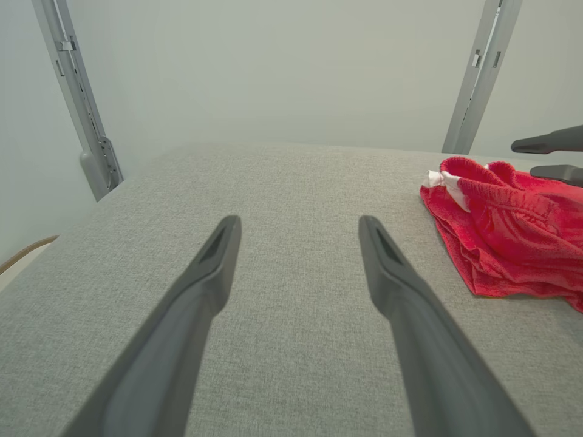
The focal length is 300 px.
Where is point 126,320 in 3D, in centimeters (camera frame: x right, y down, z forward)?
(-12.8, 7.9, 22.7)

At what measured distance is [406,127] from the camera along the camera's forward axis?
0.75 metres

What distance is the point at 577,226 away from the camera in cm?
22.8

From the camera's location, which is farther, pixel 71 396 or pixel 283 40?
pixel 283 40

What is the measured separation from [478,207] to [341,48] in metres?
0.55

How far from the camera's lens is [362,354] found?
0.688 feet

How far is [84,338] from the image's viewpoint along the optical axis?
21.4cm

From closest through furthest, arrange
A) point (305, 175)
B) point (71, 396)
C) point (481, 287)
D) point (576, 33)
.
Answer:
point (71, 396)
point (481, 287)
point (305, 175)
point (576, 33)

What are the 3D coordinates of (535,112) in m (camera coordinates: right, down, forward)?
(0.583, -0.254, 0.693)

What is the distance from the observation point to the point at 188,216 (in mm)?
328

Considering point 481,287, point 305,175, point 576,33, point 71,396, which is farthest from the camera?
point 576,33

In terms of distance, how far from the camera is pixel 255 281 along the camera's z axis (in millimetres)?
255

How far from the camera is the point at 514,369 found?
0.662 feet

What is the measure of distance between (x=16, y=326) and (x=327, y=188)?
32.2 cm

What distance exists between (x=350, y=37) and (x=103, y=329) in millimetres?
702

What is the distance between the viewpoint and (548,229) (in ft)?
0.73

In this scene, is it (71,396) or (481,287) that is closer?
(71,396)

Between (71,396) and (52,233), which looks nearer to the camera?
(71,396)

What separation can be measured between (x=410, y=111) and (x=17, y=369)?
0.81m

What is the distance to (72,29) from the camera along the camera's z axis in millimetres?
676

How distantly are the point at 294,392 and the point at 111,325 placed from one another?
146mm

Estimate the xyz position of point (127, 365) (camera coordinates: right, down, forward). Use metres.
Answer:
(-0.032, 0.029, 0.058)

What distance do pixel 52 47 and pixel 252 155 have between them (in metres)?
0.56
